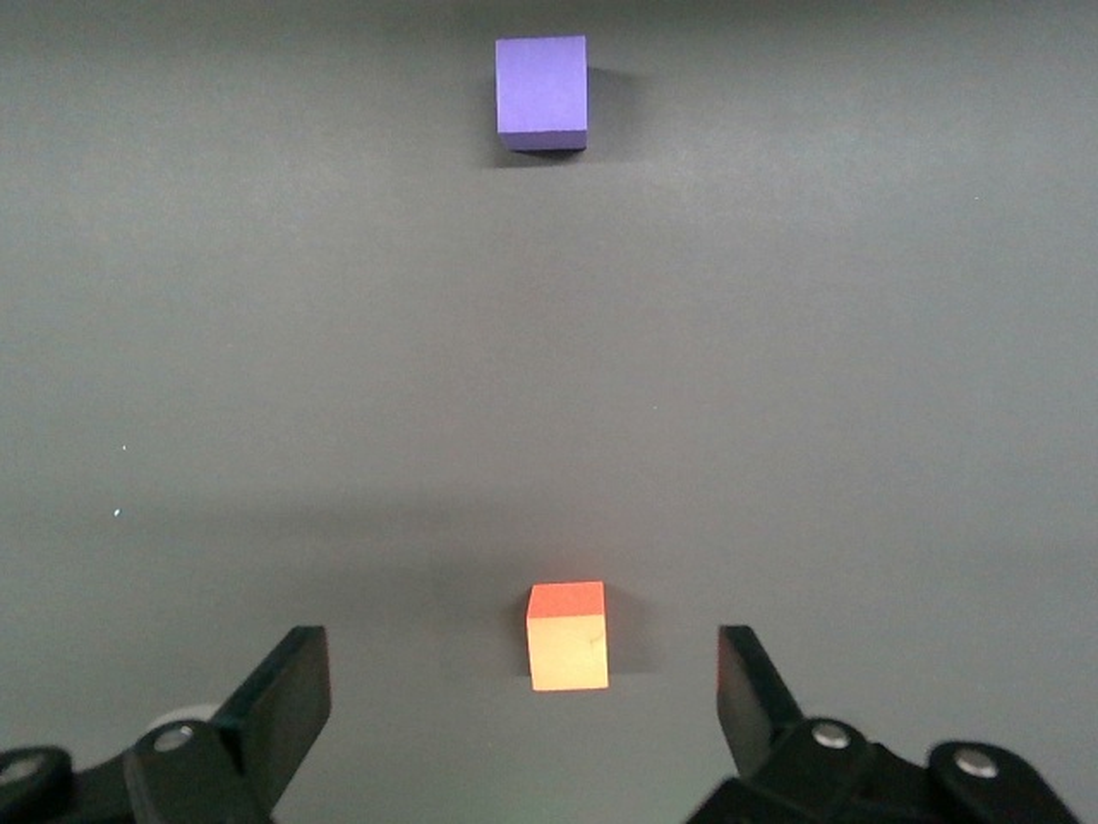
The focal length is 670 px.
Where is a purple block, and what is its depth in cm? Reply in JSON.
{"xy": [539, 69], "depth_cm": 43.6}
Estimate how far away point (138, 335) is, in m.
0.551
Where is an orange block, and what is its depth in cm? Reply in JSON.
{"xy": [567, 617], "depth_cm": 51.0}
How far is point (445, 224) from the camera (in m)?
0.518
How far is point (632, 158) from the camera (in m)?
0.501
